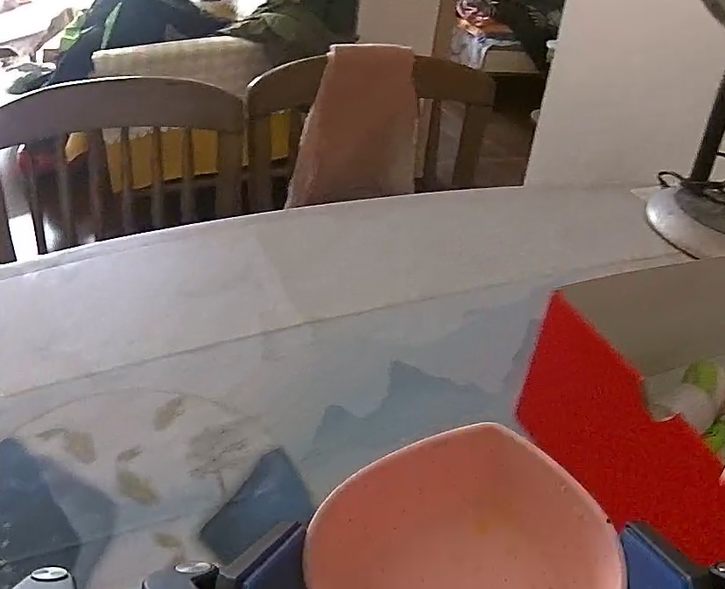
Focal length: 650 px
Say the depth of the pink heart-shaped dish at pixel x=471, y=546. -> Looks like 143 mm.
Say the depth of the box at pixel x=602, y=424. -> Looks like 353 mm.
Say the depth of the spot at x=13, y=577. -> Looks like 314 mm.
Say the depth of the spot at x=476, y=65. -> Looks like 3344 mm.
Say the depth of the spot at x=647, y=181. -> Looks like 1064 mm.
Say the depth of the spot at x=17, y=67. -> Looks like 2281 mm.
